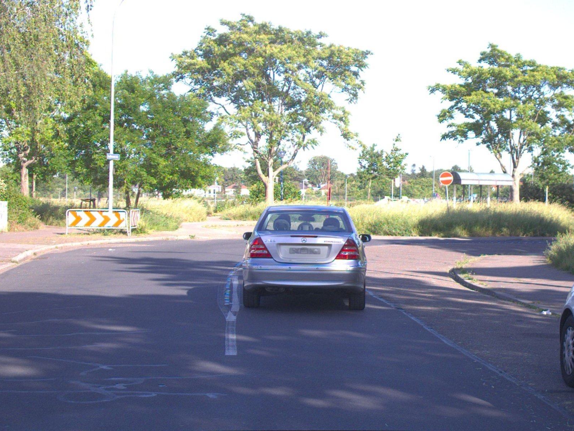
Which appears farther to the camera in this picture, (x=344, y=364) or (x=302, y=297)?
(x=302, y=297)

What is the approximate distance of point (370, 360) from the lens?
1160 centimetres

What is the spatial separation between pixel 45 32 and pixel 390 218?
1980 cm

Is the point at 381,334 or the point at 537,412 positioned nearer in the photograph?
the point at 537,412

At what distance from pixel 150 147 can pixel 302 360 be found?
127ft

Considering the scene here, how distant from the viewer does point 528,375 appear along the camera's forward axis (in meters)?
10.8

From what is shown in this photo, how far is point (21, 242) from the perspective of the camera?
36.7m

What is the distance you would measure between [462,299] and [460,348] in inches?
266

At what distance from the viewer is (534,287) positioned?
21.7 meters

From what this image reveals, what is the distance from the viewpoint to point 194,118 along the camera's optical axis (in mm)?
51777

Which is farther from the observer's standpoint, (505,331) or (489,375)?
(505,331)

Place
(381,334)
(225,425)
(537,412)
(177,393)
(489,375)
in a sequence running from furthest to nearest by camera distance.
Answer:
(381,334) → (489,375) → (177,393) → (537,412) → (225,425)

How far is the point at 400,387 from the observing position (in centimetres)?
1002

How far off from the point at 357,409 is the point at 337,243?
673cm

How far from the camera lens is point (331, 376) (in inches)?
417

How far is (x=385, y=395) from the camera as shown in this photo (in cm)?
959

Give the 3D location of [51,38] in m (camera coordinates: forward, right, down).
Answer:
(45.69, -8.74, -6.49)

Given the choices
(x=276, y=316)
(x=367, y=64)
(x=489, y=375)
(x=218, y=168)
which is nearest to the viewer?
(x=489, y=375)

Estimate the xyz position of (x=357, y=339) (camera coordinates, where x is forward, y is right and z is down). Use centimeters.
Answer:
(1352, 77, 135)

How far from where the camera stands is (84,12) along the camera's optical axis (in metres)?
47.5

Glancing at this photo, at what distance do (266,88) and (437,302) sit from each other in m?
59.6

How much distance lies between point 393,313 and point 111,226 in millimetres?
27682

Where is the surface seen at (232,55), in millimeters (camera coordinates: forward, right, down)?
(72226, -3186, -9345)
